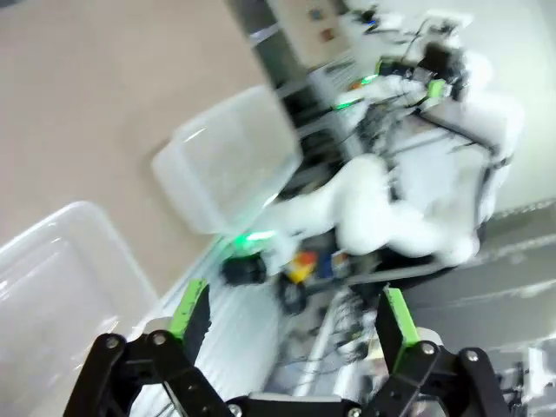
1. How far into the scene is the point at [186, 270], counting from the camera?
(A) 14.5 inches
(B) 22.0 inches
B
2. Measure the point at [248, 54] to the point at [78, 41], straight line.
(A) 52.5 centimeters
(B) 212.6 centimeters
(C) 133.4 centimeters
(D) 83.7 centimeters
A
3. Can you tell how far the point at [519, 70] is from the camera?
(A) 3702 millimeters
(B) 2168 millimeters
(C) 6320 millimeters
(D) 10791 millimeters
B
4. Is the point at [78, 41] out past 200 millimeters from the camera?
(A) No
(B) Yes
B
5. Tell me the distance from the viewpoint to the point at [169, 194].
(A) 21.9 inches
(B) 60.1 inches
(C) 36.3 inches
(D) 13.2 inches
A
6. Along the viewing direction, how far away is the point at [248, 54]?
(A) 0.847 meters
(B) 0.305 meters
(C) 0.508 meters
A
